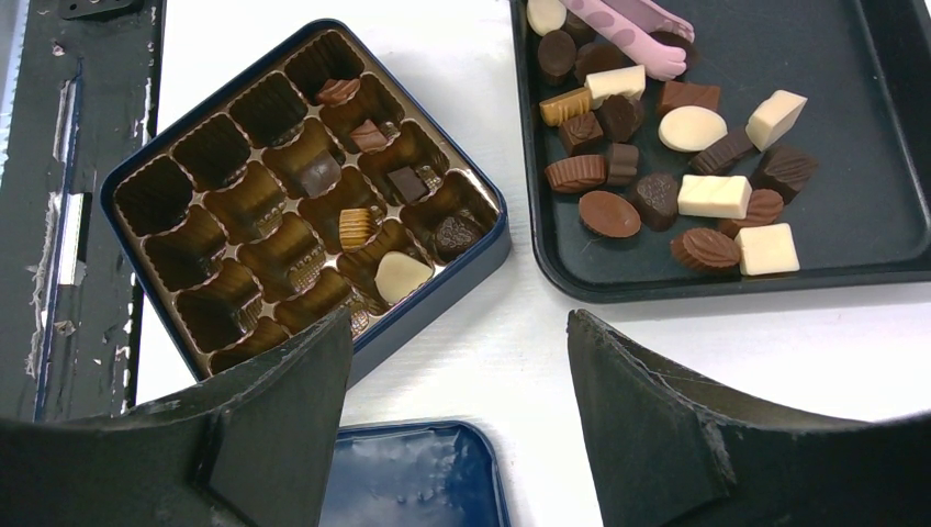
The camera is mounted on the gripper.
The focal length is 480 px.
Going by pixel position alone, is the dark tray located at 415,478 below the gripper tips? Yes
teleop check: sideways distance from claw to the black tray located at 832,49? Right 24.0 centimeters
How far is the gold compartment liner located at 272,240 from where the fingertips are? Roughly 17.9 centimeters
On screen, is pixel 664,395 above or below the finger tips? Below
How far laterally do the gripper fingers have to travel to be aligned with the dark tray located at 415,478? Left 2.5 centimeters
